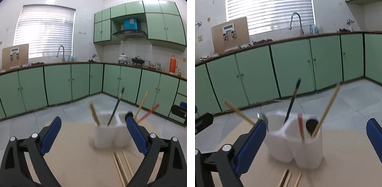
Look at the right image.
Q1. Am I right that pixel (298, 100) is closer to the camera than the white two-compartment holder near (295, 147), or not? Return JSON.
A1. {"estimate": false}

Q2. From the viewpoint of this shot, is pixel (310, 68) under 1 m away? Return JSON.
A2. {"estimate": false}

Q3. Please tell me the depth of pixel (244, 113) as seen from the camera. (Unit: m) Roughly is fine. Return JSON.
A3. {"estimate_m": 1.7}

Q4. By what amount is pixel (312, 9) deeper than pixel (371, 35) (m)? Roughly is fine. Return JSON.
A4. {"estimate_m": 0.4}

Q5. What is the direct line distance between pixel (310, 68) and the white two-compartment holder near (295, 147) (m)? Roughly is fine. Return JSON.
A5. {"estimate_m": 1.5}

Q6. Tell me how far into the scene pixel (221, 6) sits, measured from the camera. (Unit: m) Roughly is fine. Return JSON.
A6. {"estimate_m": 1.6}

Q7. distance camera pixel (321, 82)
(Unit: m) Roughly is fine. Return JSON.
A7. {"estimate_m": 1.7}

